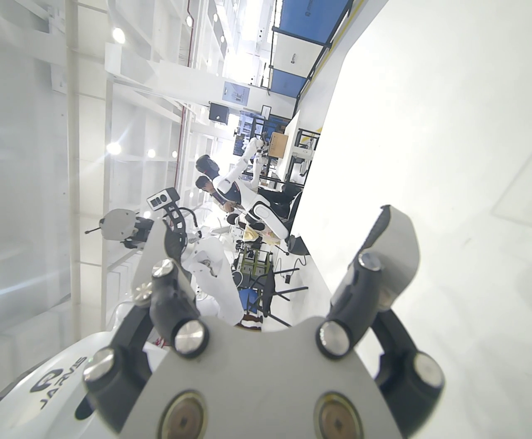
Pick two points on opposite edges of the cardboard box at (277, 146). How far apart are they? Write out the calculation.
True size ~ 23.1 cm
Edges: (275, 157), (280, 133)
Size in the image = sqrt((280 - 275)**2 + (157 - 133)**2) = 25 px
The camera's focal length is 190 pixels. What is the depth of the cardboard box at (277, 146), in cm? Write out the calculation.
Depth = focal length * true size / size in the image = 190 * 23.1 / 25 = 175.6 cm
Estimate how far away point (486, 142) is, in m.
0.161
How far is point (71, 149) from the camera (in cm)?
287.3
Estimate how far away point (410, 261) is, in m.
0.073
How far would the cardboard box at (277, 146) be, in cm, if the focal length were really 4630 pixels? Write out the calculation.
Depth = focal length * true size / size in the image = 4630 * 23.1 / 25 = 4278.1 cm
